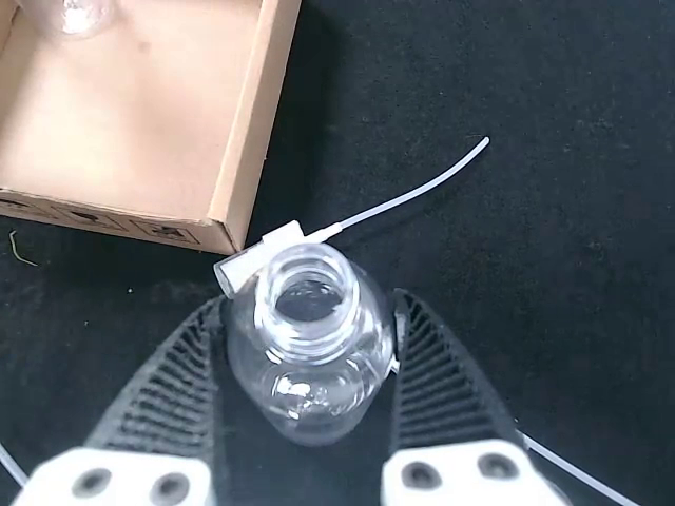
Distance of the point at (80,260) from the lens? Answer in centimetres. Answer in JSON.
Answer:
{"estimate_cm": 22.1}
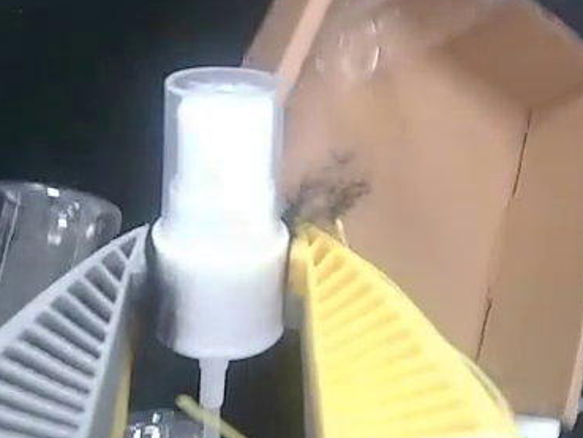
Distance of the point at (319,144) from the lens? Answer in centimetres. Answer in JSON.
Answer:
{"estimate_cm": 30.1}
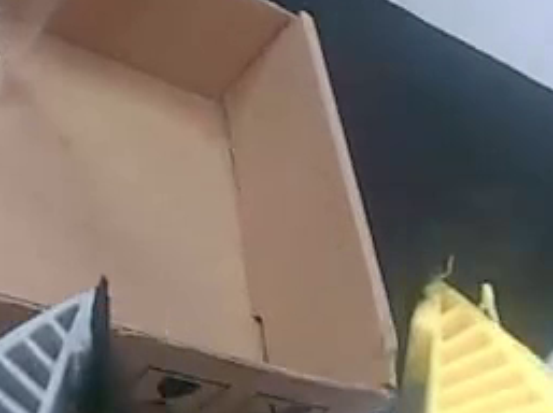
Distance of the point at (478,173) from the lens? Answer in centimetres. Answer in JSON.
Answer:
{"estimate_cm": 47.4}
